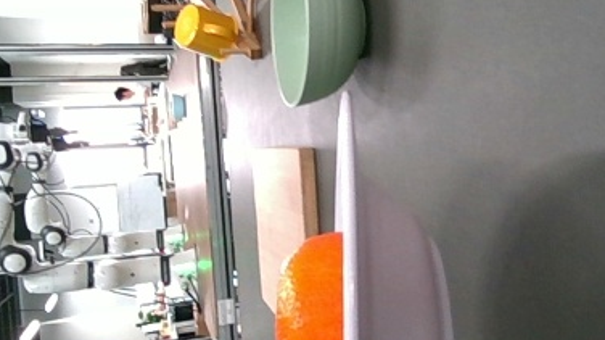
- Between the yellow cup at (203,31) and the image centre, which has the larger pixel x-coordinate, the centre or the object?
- The centre.
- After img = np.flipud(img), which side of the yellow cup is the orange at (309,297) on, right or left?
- Right.
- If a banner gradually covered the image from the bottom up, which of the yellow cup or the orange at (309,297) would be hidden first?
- The orange.
